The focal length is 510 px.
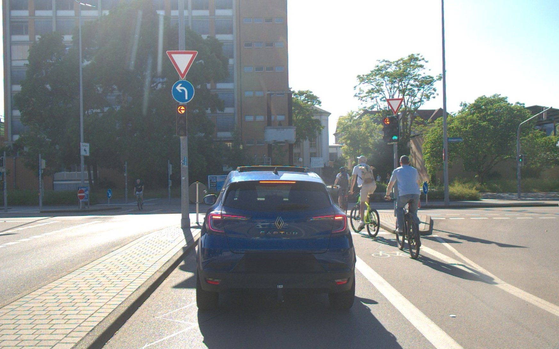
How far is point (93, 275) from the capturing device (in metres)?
7.12

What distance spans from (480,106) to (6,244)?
135 feet

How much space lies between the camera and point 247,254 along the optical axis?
208 inches

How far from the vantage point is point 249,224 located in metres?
5.30

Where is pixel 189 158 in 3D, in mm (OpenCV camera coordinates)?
(-9252, -1527, 52746)

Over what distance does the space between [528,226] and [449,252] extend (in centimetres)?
579

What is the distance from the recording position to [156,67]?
171 feet

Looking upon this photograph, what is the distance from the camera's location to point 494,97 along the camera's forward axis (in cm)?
4725

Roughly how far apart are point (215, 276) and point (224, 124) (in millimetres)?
75099

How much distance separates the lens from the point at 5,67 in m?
77.1

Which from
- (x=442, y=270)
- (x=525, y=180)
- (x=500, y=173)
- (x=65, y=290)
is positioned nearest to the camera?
(x=65, y=290)

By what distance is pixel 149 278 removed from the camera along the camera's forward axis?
694 cm

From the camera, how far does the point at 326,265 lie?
541 centimetres

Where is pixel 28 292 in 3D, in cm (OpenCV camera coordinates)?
(-311, 140, 634)

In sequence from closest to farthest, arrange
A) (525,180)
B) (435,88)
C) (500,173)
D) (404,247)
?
(404,247)
(525,180)
(500,173)
(435,88)

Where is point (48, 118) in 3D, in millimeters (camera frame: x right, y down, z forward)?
(-22287, -5119, 49394)

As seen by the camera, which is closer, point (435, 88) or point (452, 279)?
point (452, 279)

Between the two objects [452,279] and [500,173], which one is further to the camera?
[500,173]

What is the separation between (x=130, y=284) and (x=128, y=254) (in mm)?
2657

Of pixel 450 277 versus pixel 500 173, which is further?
pixel 500 173

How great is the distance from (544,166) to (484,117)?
11.6 m

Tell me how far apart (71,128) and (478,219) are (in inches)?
1623

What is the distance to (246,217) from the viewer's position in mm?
5360
